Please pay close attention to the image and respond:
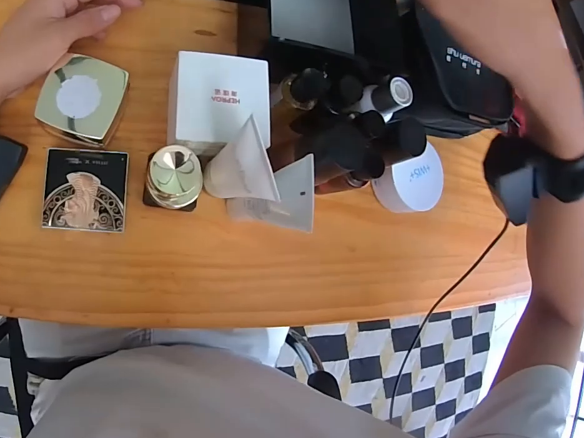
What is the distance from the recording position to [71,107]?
24.5 centimetres

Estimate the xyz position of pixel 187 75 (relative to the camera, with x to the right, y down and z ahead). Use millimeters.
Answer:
(-73, -106, 262)

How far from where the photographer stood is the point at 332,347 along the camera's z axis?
126.6 centimetres

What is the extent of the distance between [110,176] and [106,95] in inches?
2.63

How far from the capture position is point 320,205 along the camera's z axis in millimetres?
381

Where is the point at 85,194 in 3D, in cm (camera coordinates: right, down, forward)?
(-16.2, -1.9, 27.2)

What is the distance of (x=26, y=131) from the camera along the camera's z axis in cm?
26.7

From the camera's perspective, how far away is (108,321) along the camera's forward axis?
11.74 inches

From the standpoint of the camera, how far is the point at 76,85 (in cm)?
24.7

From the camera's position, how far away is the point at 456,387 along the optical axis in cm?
157.4

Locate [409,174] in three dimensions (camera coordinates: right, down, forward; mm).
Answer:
(123, -44, 383)

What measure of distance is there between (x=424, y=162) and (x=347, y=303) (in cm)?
16.7

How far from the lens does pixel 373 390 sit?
1339 millimetres

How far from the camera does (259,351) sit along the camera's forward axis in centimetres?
52.0
